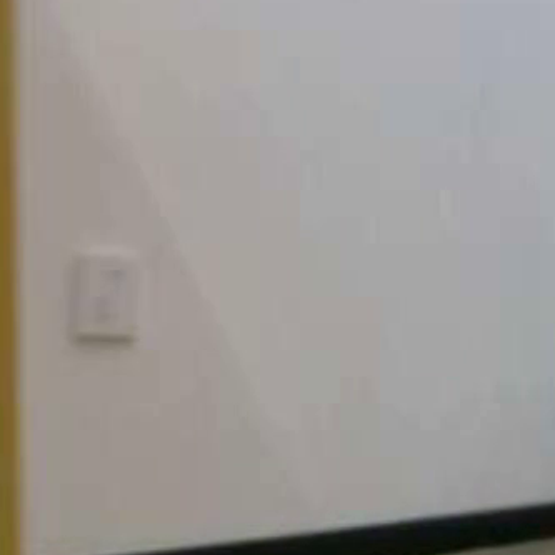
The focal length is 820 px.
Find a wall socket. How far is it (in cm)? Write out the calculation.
Position in the image: (105, 299)
Edge pixels: (71, 294), (136, 296)
Span in the image = sqrt((136 - 71)^2 + (296 - 294)^2) = 65 px
True span ≈ 8.9 cm
Distance = focal length * true span / span in the image = 820 * 8.9 / 65 = 112.3 cm
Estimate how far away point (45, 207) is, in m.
1.079
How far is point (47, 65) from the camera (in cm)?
105.9
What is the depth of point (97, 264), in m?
1.108
